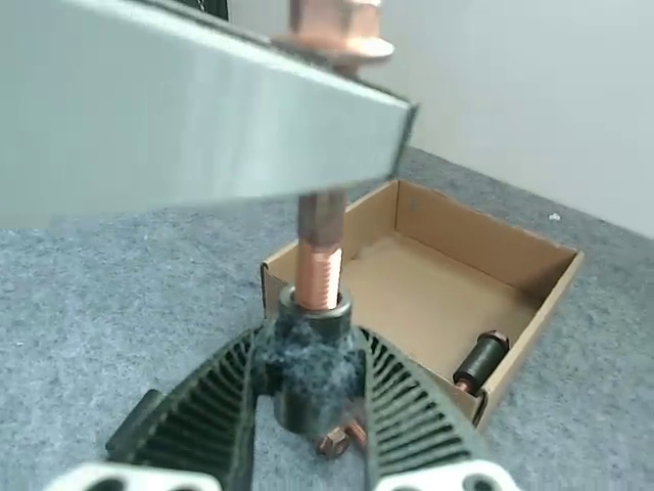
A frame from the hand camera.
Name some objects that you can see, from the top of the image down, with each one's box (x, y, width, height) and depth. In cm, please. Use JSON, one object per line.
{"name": "copper bolt", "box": [278, 0, 115, 311], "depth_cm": 8.0}
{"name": "cardboard box", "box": [261, 181, 321, 245], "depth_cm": 36.5}
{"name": "black cylinder", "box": [273, 286, 87, 151], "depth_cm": 10.4}
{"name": "copper bolt", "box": [455, 380, 17, 13], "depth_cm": 26.7}
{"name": "black cylinder", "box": [105, 389, 60, 67], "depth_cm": 24.7}
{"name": "copper bolt", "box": [316, 427, 35, 32], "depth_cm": 23.3}

